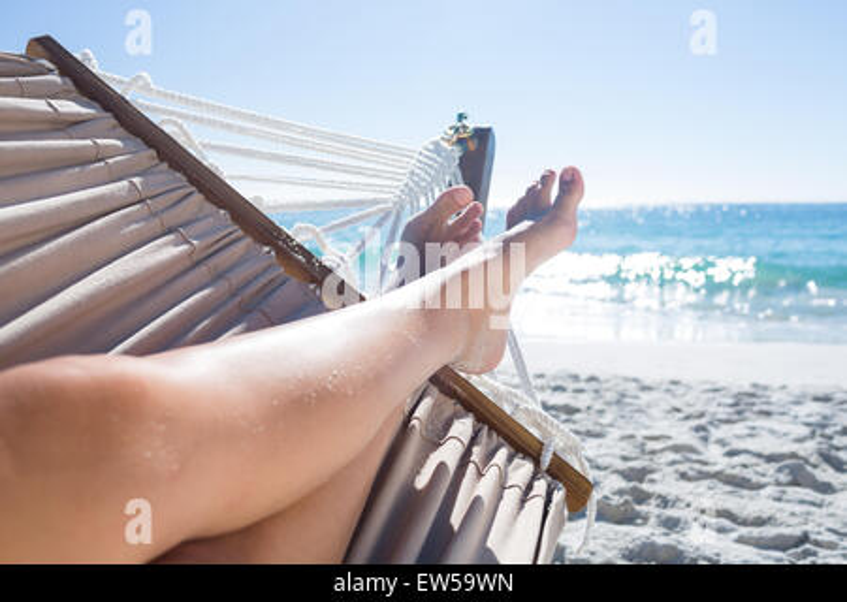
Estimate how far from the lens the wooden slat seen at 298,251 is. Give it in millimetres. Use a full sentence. Looking through the camera, the wooden slat seen at 298,251 is about 1405 mm away.
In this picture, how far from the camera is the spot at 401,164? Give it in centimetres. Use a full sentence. In this image, the depth of the spot at 401,164 is roughly 207.4 cm.
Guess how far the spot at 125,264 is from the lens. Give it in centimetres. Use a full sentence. The spot at 125,264 has a depth from the camera of 118.7 cm.
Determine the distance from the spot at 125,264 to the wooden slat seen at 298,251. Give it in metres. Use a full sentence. Taking depth into account, the spot at 125,264 and the wooden slat seen at 298,251 are 0.277 m apart.
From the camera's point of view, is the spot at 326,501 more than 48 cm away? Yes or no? yes
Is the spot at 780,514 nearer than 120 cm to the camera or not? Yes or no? no
